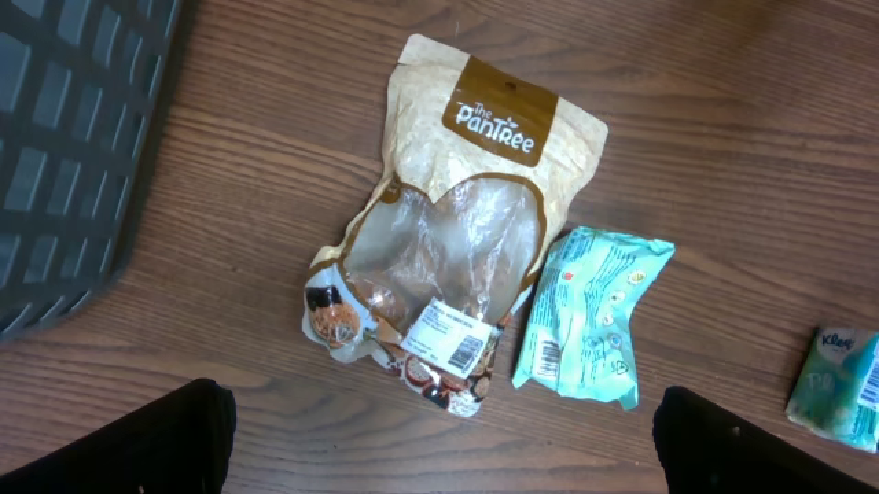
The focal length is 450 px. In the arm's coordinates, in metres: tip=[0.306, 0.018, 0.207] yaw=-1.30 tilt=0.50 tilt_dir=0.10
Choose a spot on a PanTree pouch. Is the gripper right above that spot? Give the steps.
PanTree pouch: at (416, 287)
Going straight down, the gripper lands at: (410, 313)
Offset right in the image ≈ 0.003 m
Offset up in the image ≈ 0.017 m
Image right, in the arm's axes = (cos(yaw), sin(yaw)) = (cos(-1.30), sin(-1.30)) = (0.267, -0.964)
Image up, in the arm's axes = (-sin(yaw), cos(yaw)) = (0.964, 0.267)
Move = offset right · image right + offset up · image up = 0.003 · (0.267, -0.964) + 0.017 · (0.964, 0.267) = (0.017, 0.002) m
Goal = tip + move = (0.306, 0.018) + (0.017, 0.002) = (0.323, 0.020) m
Distance to move = √(0.017² + 0.002²) = 0.017 m
Lined up (within 0.02 m)? 0.017 < 0.02, so yes
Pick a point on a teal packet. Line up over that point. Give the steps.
Teal packet: at (606, 265)
Going straight down, the gripper lands at: (410, 313)
Offset right in the image ≈ 0.124 m
Offset up in the image ≈ 0.032 m
Image right, in the arm's axes = (cos(yaw), sin(yaw)) = (cos(-1.30), sin(-1.30)) = (0.267, -0.964)
Image up, in the arm's axes = (-sin(yaw), cos(yaw)) = (0.964, 0.267)
Move = offset right · image right + offset up · image up = 0.124 · (0.267, -0.964) + 0.032 · (0.964, 0.267) = (0.064, -0.111) m
Goal = tip + move = (0.306, 0.018) + (0.064, -0.111) = (0.370, -0.093) m
Distance to move = √(0.064² + (-0.111)²) = 0.128 m
Already lined up (within 0.02 m)? 0.128 ≥ 0.02, so no
